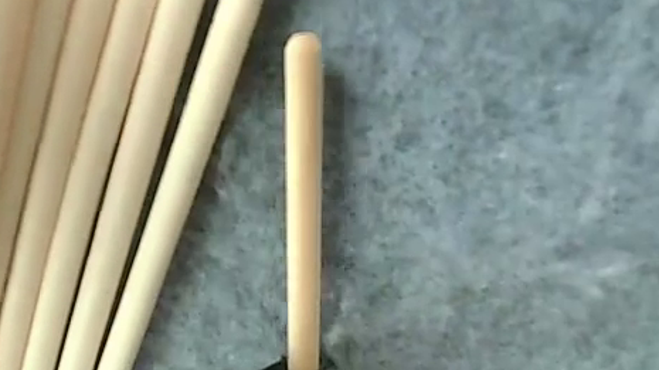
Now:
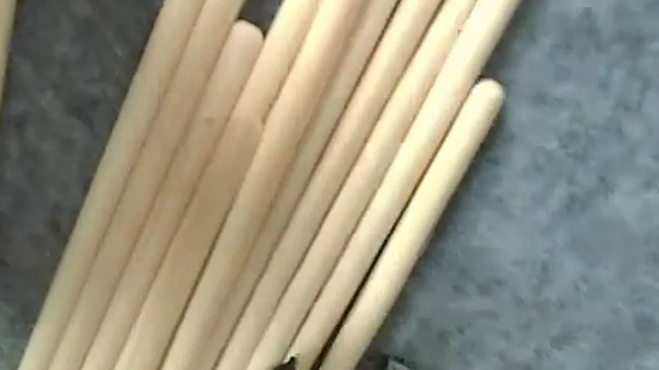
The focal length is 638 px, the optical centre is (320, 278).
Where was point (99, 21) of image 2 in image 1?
out of view
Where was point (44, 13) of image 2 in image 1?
out of view
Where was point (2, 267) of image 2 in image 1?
out of view
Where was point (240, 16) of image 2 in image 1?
out of view
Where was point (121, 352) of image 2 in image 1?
out of view
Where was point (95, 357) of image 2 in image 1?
out of view
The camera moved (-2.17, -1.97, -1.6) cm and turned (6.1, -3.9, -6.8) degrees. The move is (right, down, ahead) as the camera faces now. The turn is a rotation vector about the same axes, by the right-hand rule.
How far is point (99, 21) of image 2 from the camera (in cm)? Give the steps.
Same point in image 1: out of view, so can't triangulate
Depth by eye ~ 10.9 cm
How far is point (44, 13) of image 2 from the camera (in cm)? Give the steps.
Same point in image 1: out of view, so can't triangulate
Depth by eye ~ 11.0 cm
